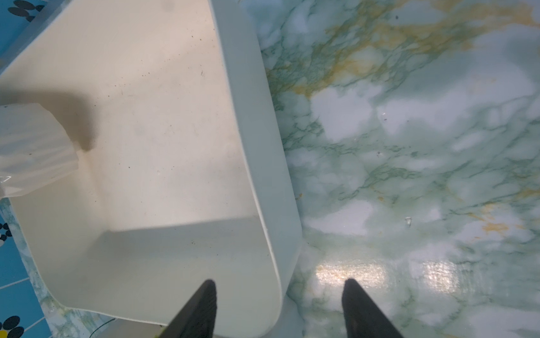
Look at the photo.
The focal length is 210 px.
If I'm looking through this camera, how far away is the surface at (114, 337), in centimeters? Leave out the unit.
30.6
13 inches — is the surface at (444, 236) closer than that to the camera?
Yes
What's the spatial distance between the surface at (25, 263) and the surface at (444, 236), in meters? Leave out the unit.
0.825
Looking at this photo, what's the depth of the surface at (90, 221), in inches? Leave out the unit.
12.8
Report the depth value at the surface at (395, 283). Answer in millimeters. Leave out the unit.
181
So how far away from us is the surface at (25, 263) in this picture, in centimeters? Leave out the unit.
52.3
